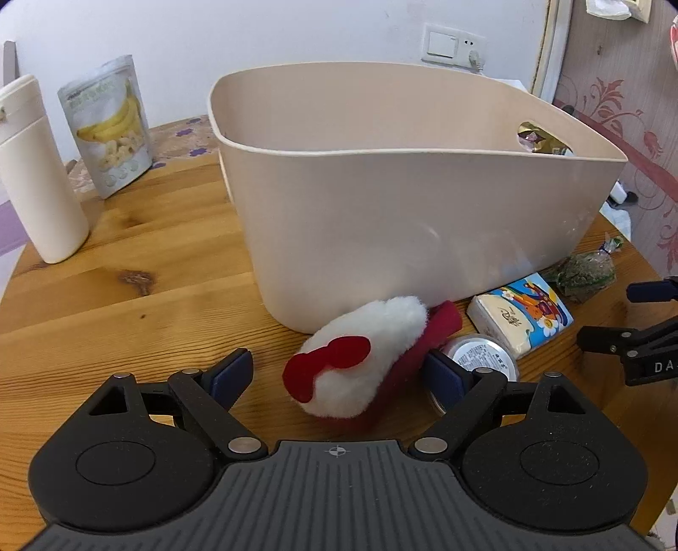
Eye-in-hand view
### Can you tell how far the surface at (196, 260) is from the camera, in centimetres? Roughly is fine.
The depth is 22cm.

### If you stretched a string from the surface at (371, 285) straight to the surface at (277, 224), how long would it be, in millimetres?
Close to 52mm.

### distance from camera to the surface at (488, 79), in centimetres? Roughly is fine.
27cm, roughly.

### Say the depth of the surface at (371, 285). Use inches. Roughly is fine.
I'd estimate 6in.

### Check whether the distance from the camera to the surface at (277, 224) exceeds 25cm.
no

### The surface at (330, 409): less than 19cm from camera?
yes

